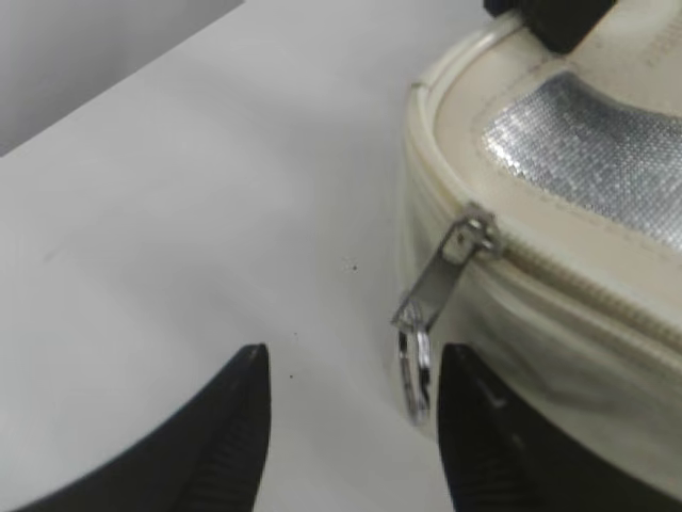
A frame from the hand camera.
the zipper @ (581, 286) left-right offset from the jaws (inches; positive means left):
-1.5
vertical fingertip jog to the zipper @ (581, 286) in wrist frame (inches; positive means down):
-1.3
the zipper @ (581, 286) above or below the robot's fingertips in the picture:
above
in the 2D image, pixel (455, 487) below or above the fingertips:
below
